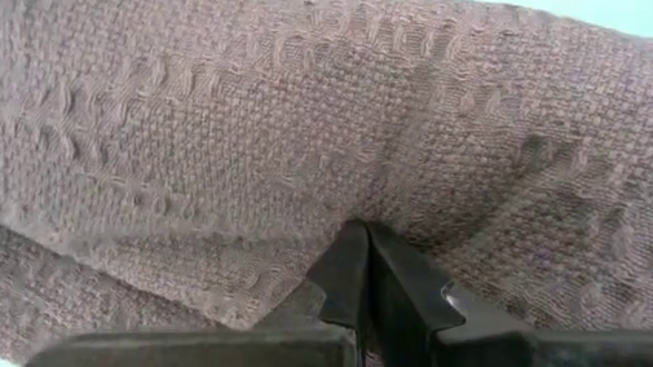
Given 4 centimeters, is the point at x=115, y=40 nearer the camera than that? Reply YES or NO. NO
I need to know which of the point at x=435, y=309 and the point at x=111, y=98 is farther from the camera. the point at x=111, y=98
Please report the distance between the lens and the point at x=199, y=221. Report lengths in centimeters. Roughly 10.7 centimeters from the viewpoint.
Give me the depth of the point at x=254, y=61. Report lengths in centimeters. 9.9 centimeters from the camera.
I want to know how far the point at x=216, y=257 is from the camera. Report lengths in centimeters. Estimated at 10.9 centimeters.
